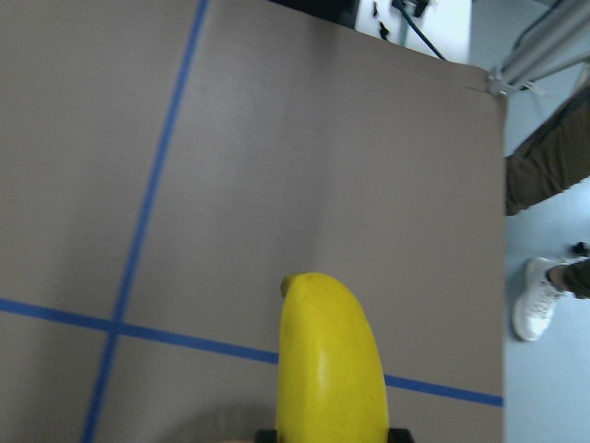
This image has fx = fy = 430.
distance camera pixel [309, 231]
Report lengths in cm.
About 45 centimetres.
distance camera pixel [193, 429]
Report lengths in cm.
About 37 centimetres.
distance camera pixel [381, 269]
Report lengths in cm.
About 46 centimetres.
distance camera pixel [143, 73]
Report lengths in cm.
About 43 centimetres.
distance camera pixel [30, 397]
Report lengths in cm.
About 34 centimetres.
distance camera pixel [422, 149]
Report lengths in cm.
About 51 centimetres.
